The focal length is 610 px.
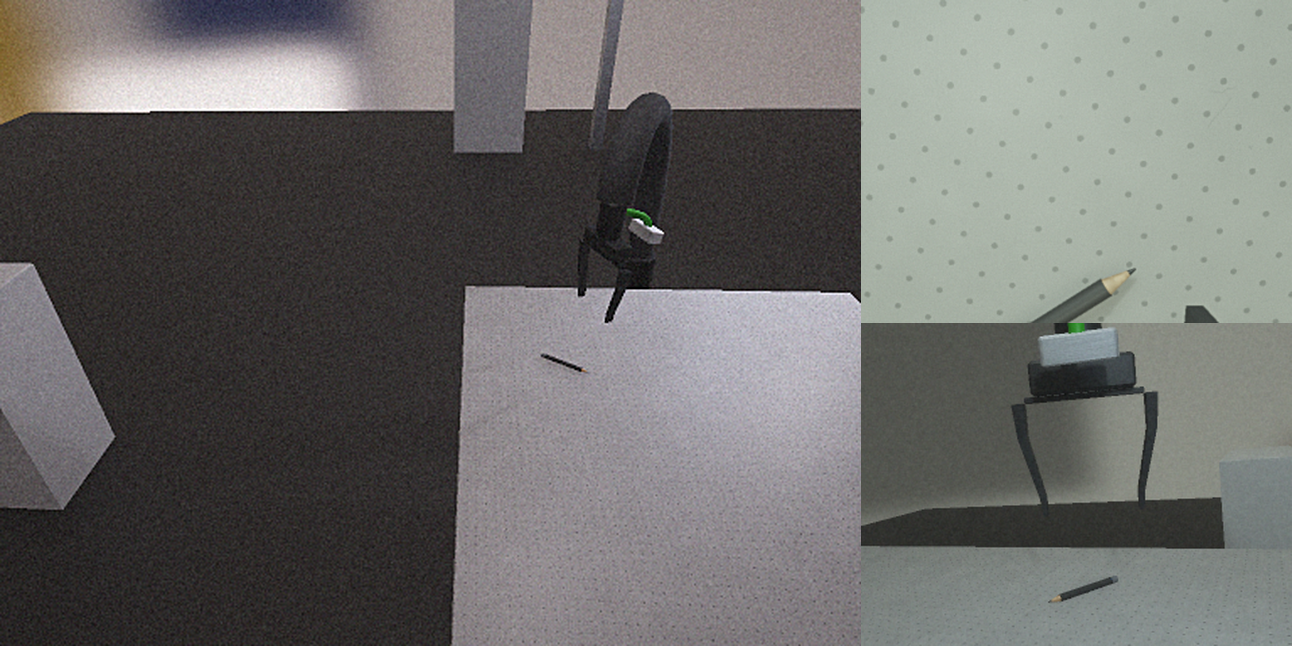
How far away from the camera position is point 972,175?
261 mm

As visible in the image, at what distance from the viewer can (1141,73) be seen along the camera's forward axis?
0.260 metres

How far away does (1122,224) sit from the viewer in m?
0.277

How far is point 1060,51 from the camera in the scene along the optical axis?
0.253 metres

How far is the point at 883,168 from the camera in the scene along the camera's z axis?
25.5 cm

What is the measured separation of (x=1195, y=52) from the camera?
10.26 inches
